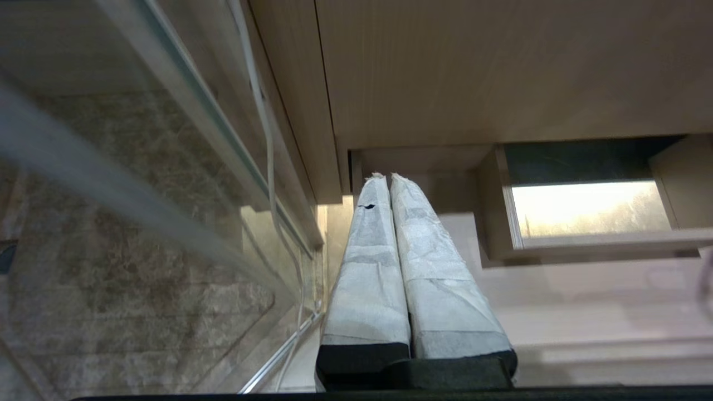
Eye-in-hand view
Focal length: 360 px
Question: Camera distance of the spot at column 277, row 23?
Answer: 327 mm

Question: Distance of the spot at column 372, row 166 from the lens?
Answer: 723 mm

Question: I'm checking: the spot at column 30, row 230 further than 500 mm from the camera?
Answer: Yes

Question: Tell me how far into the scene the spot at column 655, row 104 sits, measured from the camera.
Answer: 484 mm

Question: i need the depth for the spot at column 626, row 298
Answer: 684 mm

